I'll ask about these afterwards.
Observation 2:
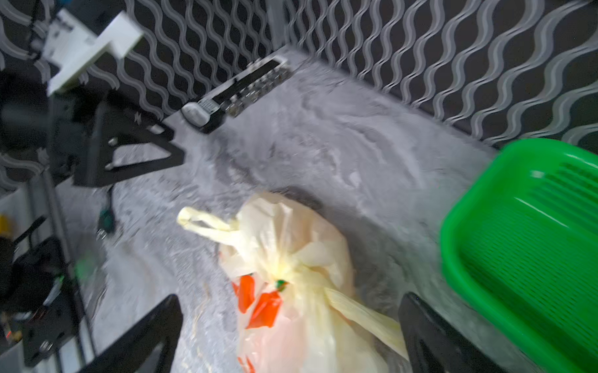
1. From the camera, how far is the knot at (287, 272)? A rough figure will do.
Around 195mm.
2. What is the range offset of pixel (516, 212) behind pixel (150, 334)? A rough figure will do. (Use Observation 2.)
Around 302mm deeper.
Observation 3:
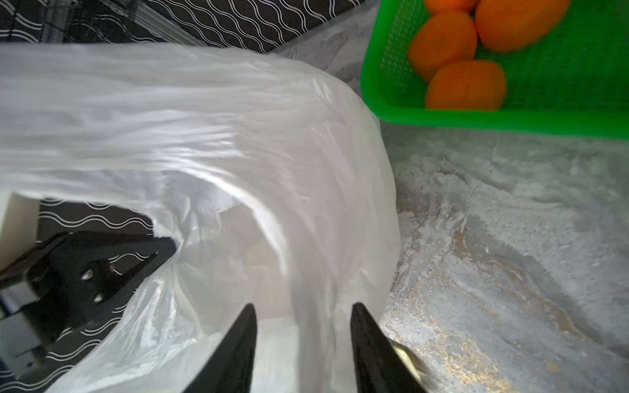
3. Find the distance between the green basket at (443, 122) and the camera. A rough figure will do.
219mm or so.
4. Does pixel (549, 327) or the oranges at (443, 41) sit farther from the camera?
The oranges at (443, 41) is the more distant one.
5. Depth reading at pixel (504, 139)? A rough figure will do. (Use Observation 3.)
Around 259mm.
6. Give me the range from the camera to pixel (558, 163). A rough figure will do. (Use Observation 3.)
Around 228mm.
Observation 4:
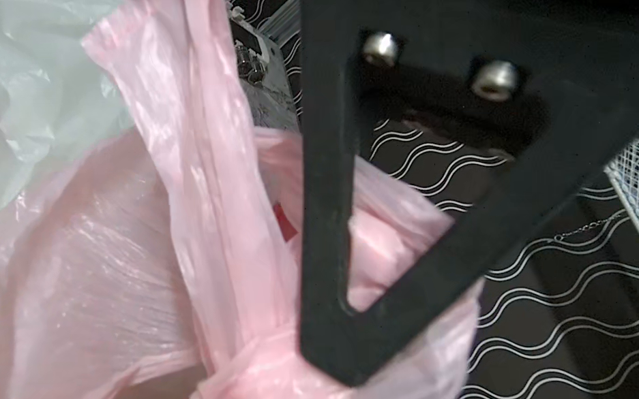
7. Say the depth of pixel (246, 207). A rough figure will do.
Its depth is about 102mm.
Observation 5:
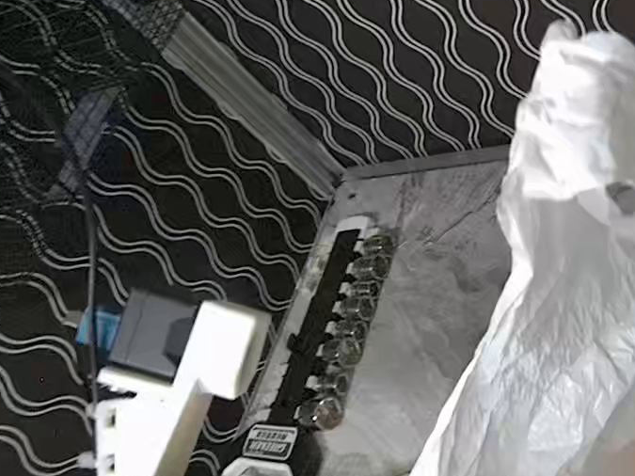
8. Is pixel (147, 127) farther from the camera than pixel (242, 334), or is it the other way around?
Pixel (147, 127).
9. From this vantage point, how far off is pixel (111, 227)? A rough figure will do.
About 752mm.
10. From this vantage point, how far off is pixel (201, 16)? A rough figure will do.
789mm.
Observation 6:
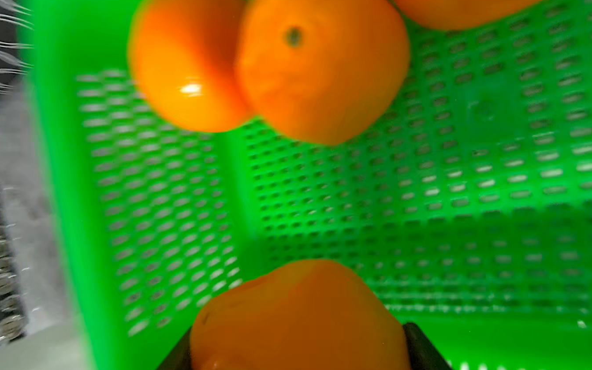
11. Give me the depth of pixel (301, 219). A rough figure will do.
The depth is 185mm.
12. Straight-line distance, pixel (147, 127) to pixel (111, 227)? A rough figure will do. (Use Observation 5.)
111mm
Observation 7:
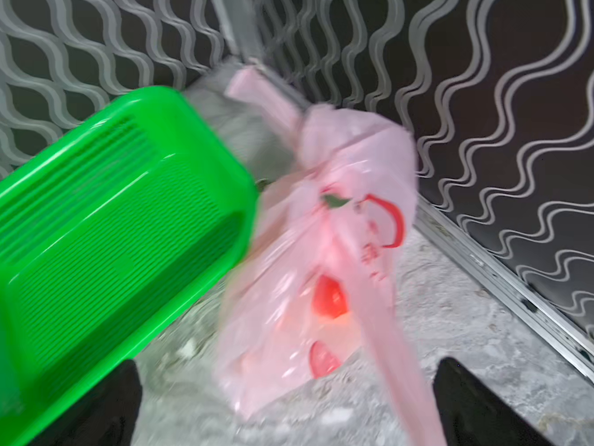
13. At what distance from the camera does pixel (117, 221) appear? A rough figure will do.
Maybe 422mm.
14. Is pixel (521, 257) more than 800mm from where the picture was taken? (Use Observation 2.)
No
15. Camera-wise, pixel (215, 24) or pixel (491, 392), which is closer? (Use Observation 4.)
Pixel (215, 24), I think.
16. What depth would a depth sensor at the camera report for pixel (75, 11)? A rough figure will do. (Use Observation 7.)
Pixel (75, 11) sits about 363mm away.
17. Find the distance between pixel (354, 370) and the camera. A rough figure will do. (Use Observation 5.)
About 671mm.
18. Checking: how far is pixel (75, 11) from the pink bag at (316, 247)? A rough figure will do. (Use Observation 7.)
approx 425mm
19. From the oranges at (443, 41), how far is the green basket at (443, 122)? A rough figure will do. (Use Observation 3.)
About 119mm, straight-line.
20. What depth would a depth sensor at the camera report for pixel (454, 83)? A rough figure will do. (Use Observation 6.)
It's 134mm away.
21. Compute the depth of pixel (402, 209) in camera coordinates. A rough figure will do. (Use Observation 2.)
That's 399mm.
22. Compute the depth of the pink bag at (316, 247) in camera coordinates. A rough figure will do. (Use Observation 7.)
Depth: 220mm.
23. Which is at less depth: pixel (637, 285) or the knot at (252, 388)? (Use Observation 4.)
The nearer one is the knot at (252, 388).
